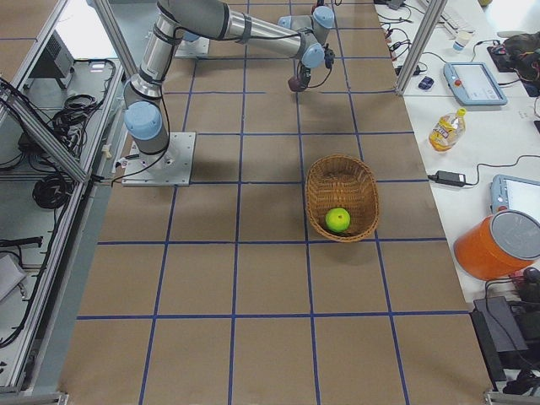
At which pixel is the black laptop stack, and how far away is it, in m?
(506, 332), 0.904 m
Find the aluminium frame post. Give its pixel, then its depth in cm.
(433, 16), 110.2 cm
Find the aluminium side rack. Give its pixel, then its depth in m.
(60, 109), 2.266 m
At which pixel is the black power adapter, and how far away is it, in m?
(440, 176), 1.260 m
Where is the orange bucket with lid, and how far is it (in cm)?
(503, 244), 91.6 cm
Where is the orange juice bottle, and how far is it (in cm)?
(447, 130), 126.1 cm
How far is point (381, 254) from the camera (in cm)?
103.6
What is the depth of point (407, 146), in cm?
126.0
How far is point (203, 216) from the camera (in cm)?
111.4
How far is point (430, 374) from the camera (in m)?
0.867
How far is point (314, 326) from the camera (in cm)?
93.0
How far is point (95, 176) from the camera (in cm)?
212.2
